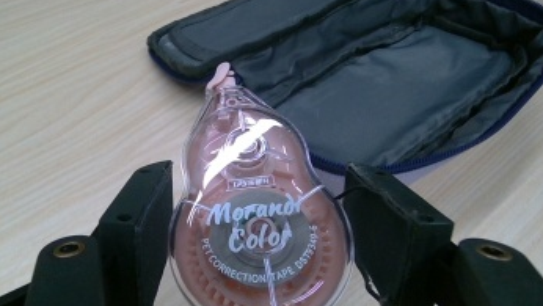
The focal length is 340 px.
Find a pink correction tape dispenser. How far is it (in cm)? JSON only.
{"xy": [261, 244], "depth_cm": 8.2}
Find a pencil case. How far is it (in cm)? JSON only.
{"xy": [400, 66], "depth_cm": 26.2}
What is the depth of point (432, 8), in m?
0.28
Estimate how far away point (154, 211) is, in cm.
8.0
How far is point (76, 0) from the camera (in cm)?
33.7
